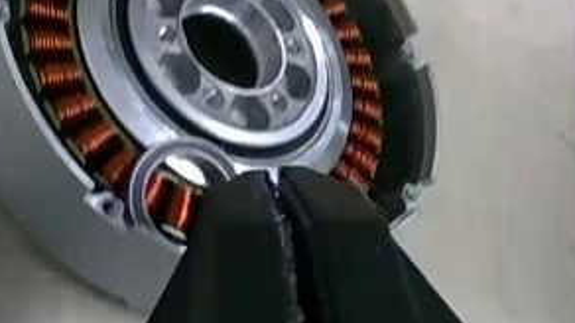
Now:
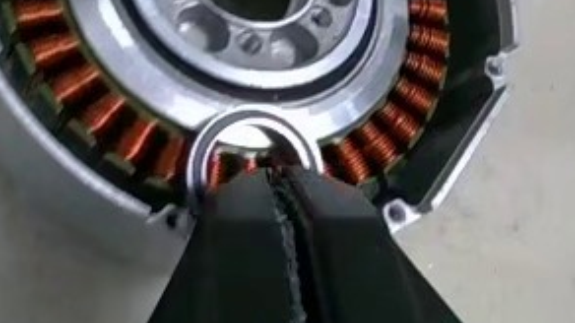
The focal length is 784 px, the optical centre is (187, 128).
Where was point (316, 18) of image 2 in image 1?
[273, 101]
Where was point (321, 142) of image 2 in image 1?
hidden
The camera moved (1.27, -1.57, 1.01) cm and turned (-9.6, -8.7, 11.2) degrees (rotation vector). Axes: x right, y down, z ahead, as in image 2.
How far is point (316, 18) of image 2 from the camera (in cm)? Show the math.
Same point in image 1: (273, 101)
Lens distortion: small
Corrected for the turn = (273, 101) rotated by (9.6, 8.7, -11.2) degrees = (379, -64)
Shift in y = -64 - 18 = -82 px
Pixels from centre = -64 - 128 = -192 px
Depth = (focal length * move down - pixels from centre * move ahead) / shift = (784 * (-1.57) - (-192) * 1.01) / (-82) = (-1230.88 - (-193.92)) / (-82) = -1036.96 / (-82) = 12.6 cm
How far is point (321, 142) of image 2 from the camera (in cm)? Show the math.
Same point in image 1: hidden, so can't triangulate
Estimated depth: about 12.4 cm
